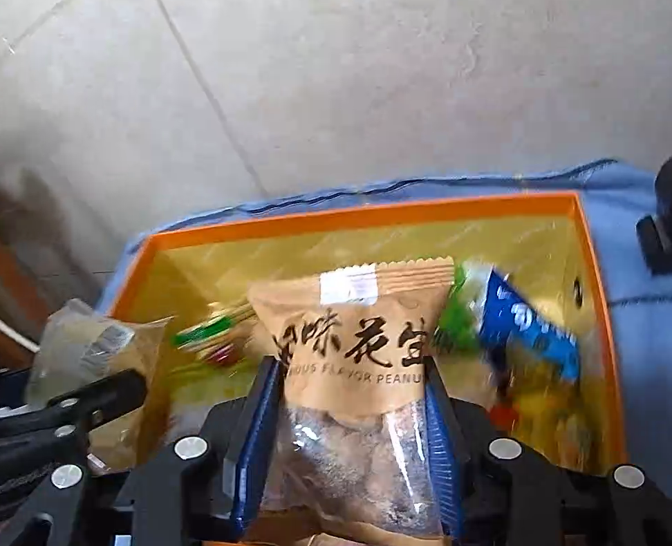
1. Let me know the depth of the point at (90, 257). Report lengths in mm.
648 mm
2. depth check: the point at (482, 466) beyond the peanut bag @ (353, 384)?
No
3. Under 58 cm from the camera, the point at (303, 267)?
Yes
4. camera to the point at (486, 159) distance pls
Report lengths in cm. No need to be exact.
36 cm
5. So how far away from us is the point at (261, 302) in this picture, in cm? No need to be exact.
13 cm
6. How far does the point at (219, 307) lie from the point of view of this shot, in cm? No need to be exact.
42 cm
